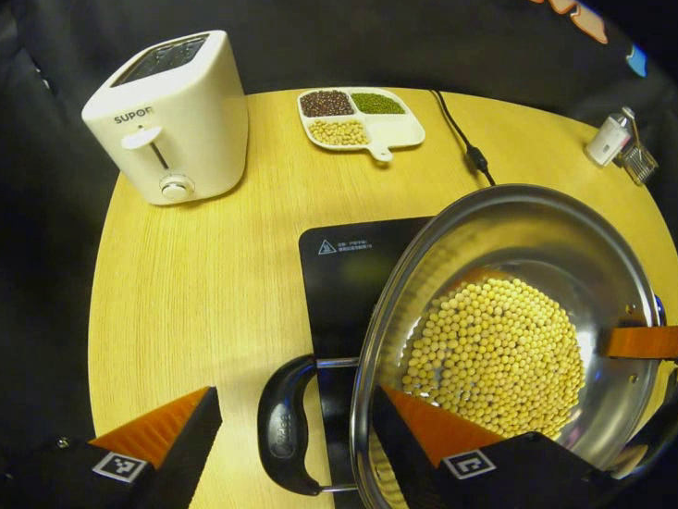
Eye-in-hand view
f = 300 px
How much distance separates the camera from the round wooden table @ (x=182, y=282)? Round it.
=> Approximately 25cm
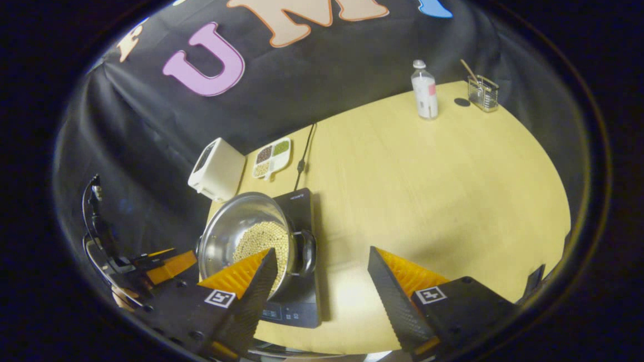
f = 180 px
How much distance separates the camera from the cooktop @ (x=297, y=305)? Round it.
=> Approximately 25cm
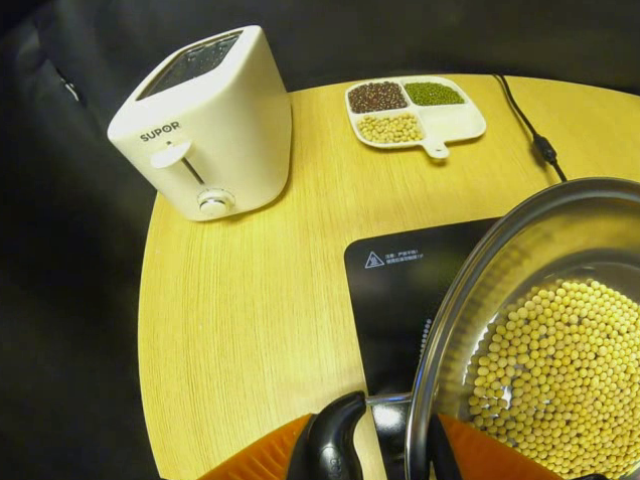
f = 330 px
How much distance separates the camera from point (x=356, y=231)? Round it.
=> Approximately 28cm
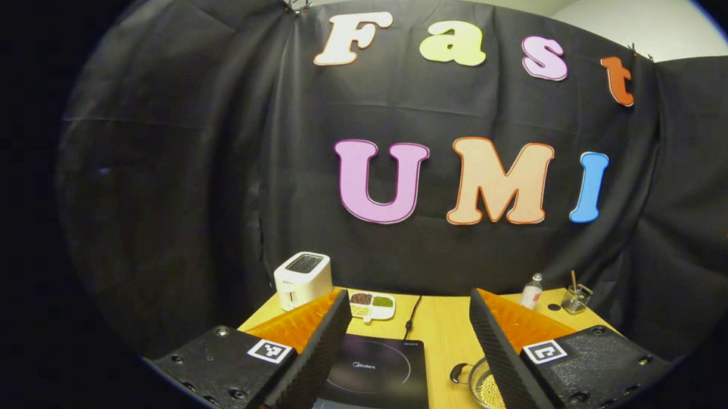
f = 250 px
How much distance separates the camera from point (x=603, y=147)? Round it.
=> Approximately 53cm
